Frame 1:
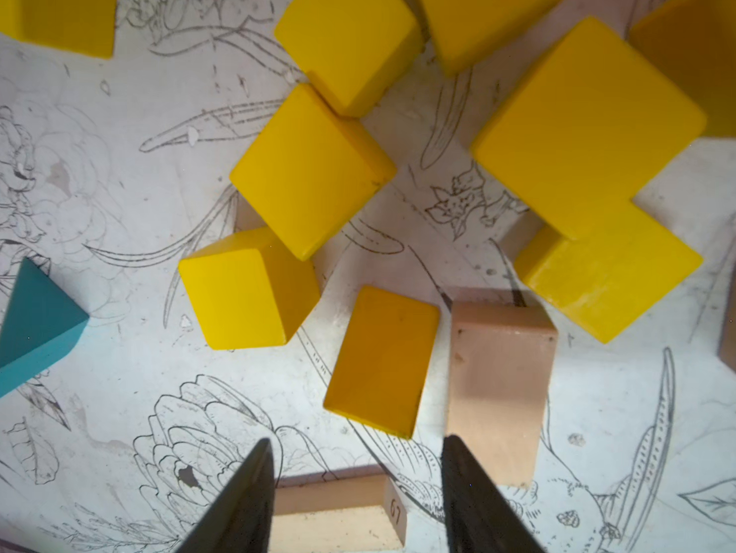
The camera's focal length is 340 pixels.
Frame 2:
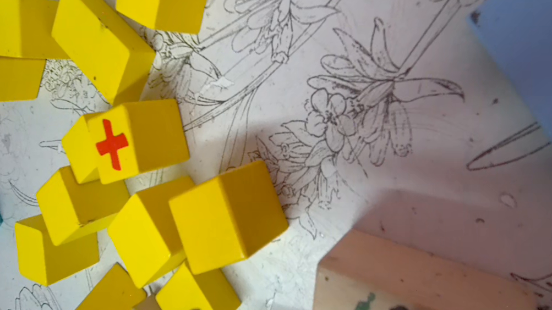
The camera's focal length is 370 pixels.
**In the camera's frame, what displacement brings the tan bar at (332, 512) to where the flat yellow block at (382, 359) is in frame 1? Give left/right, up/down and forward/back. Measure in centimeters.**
Right by 1.9 cm; up by 7.1 cm; back by 3.4 cm.

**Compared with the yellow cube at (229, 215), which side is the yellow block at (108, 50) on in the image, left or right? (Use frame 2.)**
Left.

